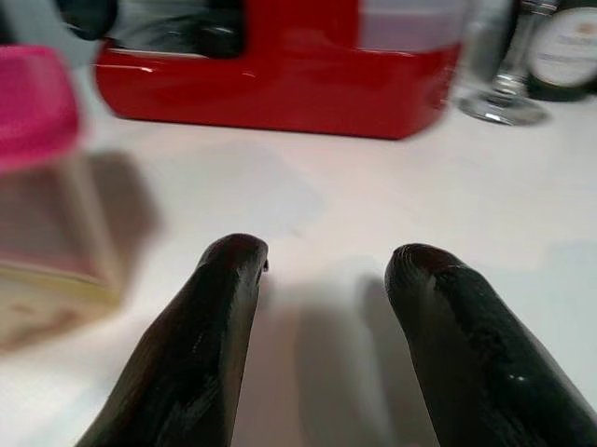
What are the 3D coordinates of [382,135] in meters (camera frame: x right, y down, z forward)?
(0.058, -0.055, 0.250)

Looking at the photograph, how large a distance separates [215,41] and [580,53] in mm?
281

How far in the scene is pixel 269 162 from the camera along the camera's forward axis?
22.5 cm

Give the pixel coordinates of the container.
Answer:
[42, 187]

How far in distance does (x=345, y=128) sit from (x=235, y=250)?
0.179 m

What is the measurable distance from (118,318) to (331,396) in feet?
0.242

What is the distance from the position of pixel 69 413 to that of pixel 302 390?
0.062 metres

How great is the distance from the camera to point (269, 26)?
0.218 meters

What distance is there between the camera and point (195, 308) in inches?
2.60

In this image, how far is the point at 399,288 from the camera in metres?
0.100

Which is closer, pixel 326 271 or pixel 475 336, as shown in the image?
pixel 475 336

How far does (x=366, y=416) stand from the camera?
0.326 feet

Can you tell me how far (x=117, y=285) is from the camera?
0.442 ft

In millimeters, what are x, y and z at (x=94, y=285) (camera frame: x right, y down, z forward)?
(-71, 24, 133)

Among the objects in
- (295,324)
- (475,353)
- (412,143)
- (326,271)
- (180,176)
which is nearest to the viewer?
(475,353)

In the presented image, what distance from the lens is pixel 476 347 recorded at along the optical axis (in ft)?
0.201

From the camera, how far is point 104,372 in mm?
109
